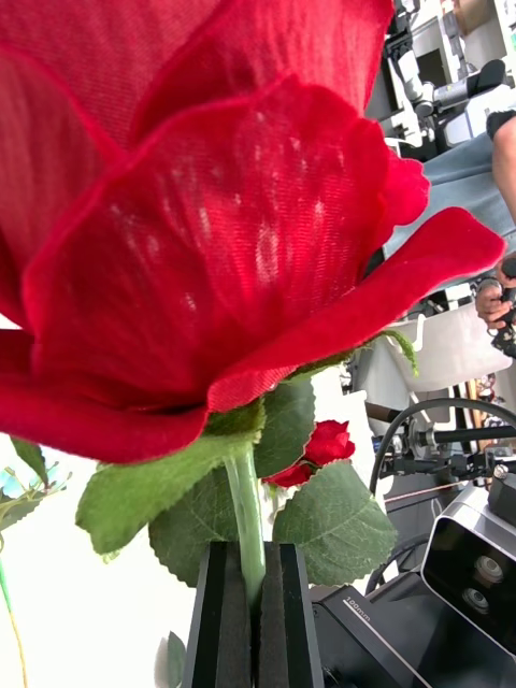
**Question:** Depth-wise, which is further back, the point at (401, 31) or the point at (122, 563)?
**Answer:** the point at (401, 31)

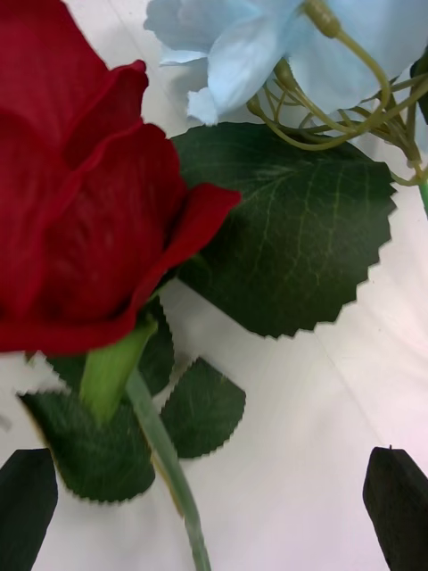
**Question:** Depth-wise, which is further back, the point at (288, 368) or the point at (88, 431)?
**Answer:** the point at (288, 368)

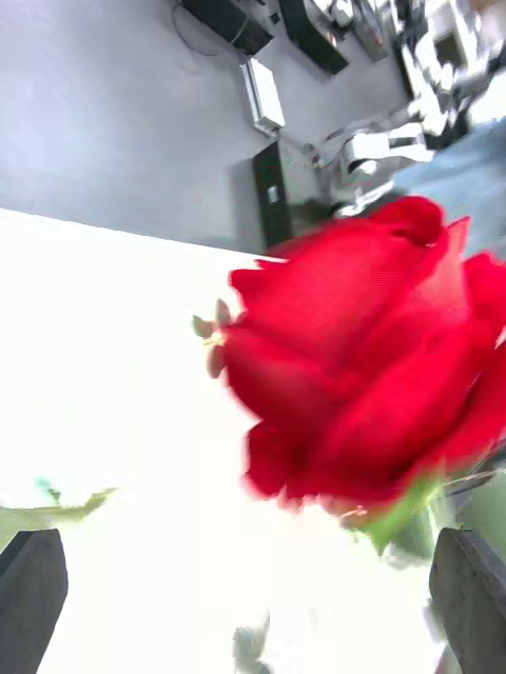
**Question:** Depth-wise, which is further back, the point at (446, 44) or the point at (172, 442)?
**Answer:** the point at (446, 44)

